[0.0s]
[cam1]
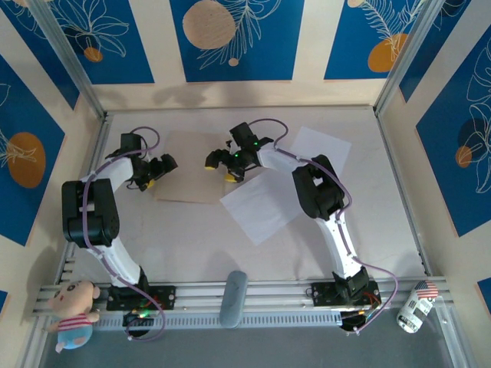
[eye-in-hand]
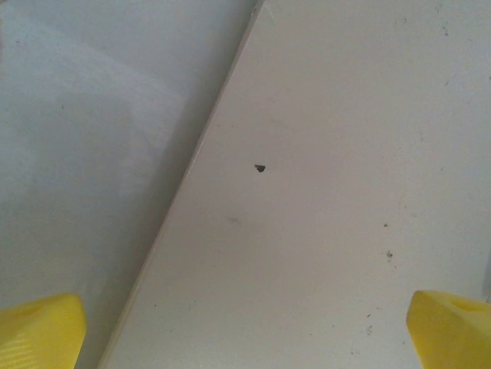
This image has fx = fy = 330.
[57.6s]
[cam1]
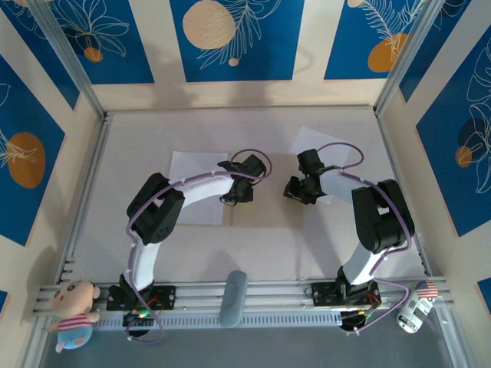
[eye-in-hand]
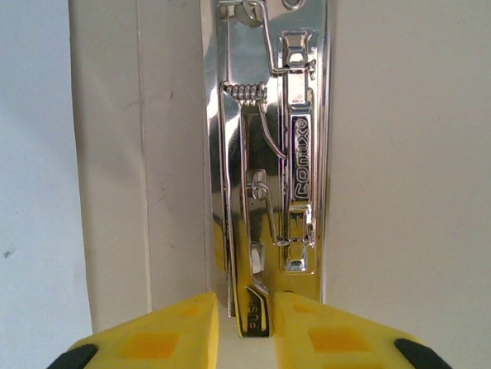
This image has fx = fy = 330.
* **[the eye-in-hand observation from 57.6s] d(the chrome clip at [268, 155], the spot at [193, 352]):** 0.054 m
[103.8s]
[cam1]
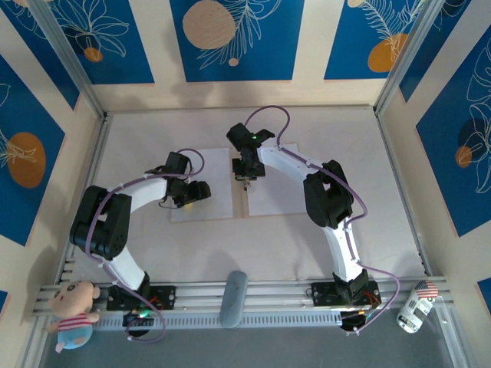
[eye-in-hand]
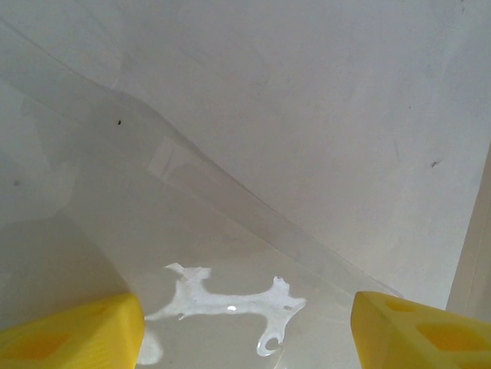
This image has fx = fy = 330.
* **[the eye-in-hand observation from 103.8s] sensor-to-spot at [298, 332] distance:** 0.119 m
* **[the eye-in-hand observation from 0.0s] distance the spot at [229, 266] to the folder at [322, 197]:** 0.053 m
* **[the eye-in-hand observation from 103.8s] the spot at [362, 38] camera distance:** 0.102 m
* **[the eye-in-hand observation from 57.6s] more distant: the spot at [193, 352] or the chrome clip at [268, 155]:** the chrome clip at [268, 155]
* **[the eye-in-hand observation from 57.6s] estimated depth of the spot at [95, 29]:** 0.094 m
